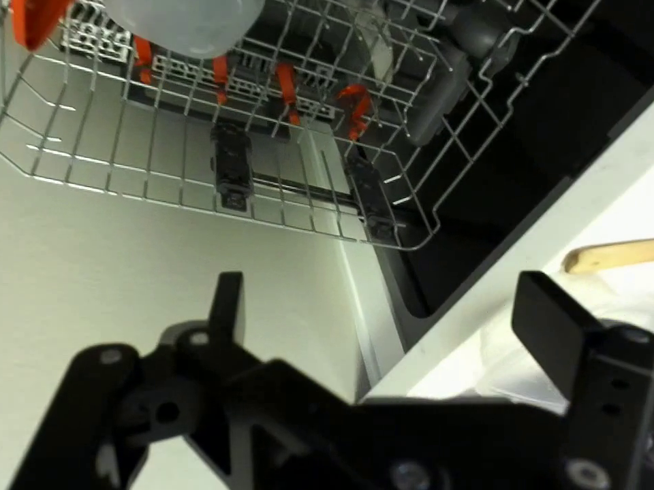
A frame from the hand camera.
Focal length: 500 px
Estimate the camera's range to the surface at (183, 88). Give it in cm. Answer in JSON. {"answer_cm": 68.2}
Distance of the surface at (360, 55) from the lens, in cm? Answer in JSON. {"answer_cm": 70.1}
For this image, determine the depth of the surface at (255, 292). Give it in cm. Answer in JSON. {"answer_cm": 67.6}
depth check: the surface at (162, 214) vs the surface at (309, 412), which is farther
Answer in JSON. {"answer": "surface at (162, 214)"}
